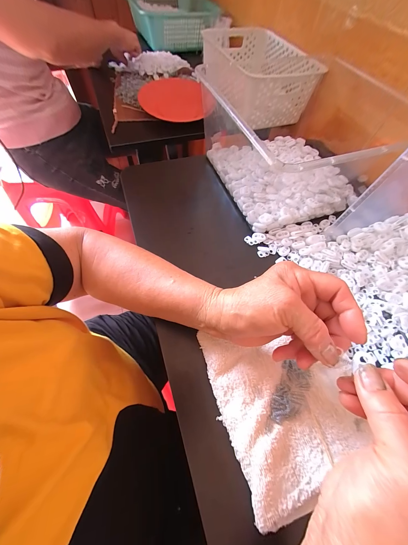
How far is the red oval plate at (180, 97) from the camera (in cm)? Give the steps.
Endpoints: (137, 100), (214, 100)
Real size ≈ 24.0 cm
Apparent size = 214 - 137 = 77 px
Focal length ≈ 210 px
Depth = focal length · real size / apparent size = 210 · 24.0 / 77 = 65.5 cm
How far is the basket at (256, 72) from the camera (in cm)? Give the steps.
Endpoints: (204, 68), (327, 68)
Real size ≈ 33.1 cm
Apparent size = 327 - 204 = 123 px
Depth = focal length · real size / apparent size = 210 · 33.1 / 123 = 56.5 cm
